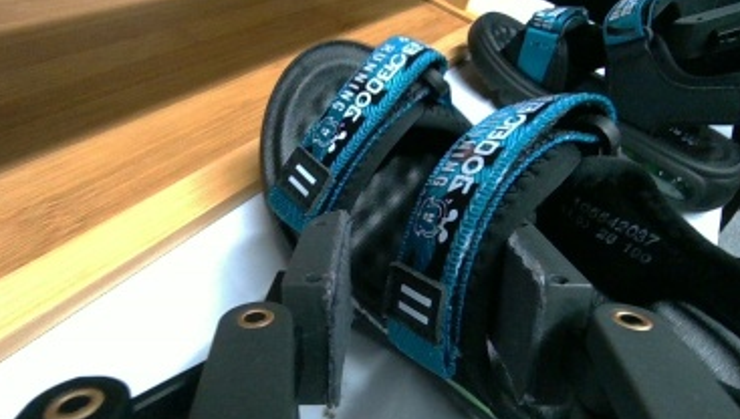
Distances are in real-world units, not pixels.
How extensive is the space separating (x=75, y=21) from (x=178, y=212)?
157 millimetres

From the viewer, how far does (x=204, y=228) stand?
0.581 ft

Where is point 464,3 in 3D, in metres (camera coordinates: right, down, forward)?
(0.081, -0.176, 0.375)

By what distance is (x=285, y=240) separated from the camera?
0.181 meters

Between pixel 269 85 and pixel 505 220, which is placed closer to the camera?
pixel 505 220

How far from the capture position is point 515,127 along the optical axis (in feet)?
0.316

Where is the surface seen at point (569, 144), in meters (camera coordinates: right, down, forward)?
(0.050, -0.016, 0.108)

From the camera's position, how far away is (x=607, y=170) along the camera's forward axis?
11.8cm

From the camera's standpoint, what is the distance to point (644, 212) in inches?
4.41

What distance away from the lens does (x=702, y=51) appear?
23.4 centimetres

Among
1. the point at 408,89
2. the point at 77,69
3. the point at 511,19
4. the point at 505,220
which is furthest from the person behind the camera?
the point at 511,19

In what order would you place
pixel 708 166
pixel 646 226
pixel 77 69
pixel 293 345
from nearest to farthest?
pixel 293 345 → pixel 646 226 → pixel 77 69 → pixel 708 166

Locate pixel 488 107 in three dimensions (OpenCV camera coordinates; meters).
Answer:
(0.079, -0.067, 0.290)

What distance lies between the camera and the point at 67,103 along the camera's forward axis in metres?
0.201

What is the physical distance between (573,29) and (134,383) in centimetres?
28.6

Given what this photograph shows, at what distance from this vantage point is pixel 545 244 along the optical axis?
85mm

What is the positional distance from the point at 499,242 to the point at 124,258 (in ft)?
0.419

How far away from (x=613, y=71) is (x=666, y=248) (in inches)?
6.78

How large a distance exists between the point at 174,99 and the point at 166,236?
89mm

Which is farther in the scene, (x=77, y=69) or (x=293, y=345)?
(x=77, y=69)

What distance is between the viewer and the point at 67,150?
0.598 feet

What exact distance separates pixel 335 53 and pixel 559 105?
113mm
